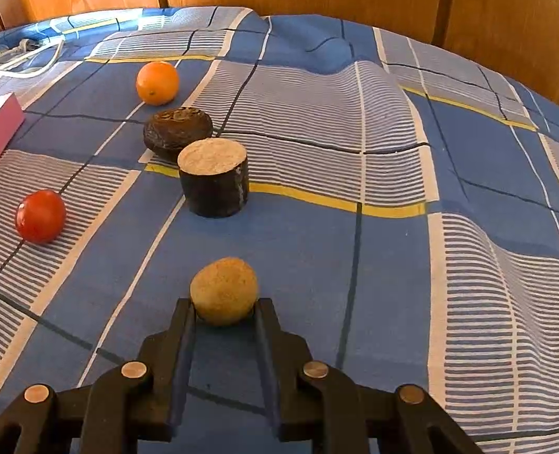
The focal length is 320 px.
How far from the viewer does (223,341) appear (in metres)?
0.119

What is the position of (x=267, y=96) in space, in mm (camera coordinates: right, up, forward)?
(-7, 101, 236)

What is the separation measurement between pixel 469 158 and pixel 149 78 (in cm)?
24.9

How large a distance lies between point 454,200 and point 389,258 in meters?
0.053

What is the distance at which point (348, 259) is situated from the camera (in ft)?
0.488

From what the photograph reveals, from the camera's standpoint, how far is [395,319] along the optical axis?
12.9 centimetres

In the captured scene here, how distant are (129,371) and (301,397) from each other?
0.149 feet

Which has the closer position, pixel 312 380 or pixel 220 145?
pixel 312 380

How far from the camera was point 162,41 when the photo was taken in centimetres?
29.5

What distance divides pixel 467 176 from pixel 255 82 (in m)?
0.180

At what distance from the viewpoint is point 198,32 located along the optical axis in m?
0.294

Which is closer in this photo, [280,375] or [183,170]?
[280,375]

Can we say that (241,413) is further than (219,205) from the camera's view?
No

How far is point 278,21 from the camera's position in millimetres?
330

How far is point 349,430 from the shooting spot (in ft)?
0.198

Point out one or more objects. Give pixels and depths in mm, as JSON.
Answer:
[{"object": "small tan round fruit", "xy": [224, 289], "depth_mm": 113}, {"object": "dark cut cylinder", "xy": [213, 183], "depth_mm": 146}, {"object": "red tomato", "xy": [41, 214], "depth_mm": 130}, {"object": "dark wrinkled fruit", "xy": [178, 131], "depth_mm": 178}]

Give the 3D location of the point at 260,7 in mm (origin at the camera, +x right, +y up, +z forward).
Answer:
(-13, 295, 363)

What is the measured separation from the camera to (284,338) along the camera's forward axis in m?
0.097
